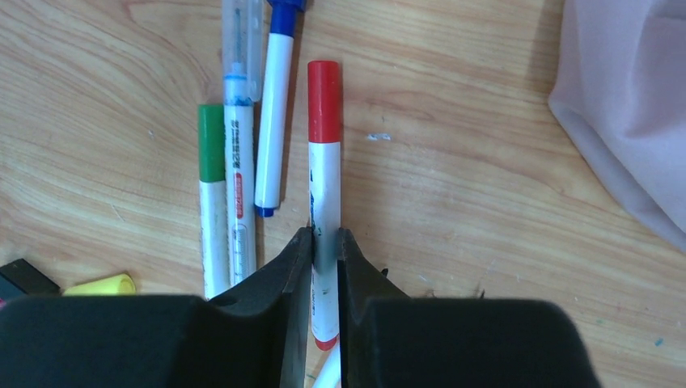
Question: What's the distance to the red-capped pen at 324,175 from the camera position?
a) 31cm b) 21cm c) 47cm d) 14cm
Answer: d

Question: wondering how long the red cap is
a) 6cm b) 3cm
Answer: b

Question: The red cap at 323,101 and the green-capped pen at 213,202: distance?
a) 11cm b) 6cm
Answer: b

